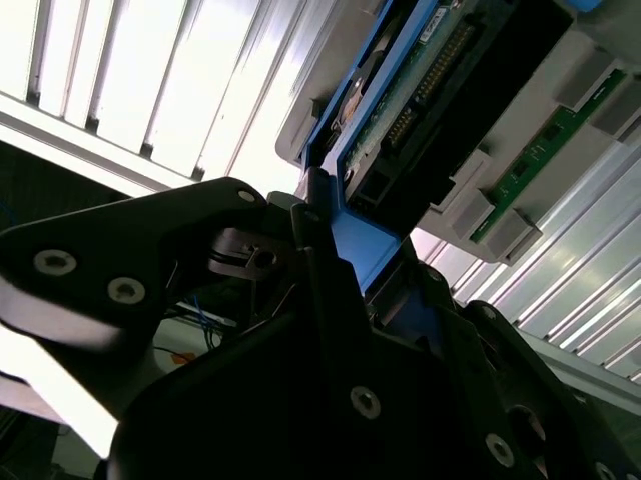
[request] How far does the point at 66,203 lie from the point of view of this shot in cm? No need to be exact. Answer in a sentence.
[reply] I'd say 124 cm.
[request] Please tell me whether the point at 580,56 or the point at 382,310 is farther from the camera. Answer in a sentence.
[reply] That's the point at 580,56.
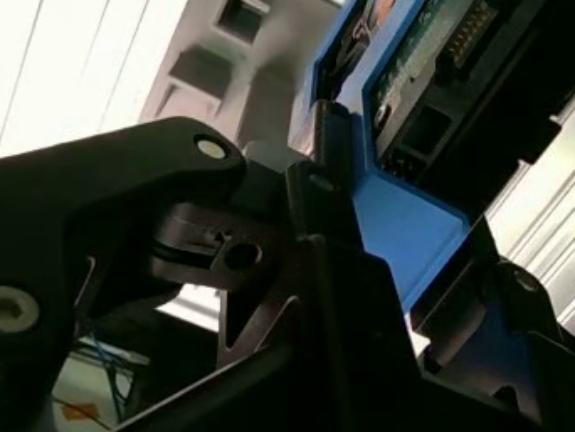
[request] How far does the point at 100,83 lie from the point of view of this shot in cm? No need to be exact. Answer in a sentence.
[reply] I'd say 49 cm.
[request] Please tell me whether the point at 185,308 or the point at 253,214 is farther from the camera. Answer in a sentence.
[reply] That's the point at 185,308.
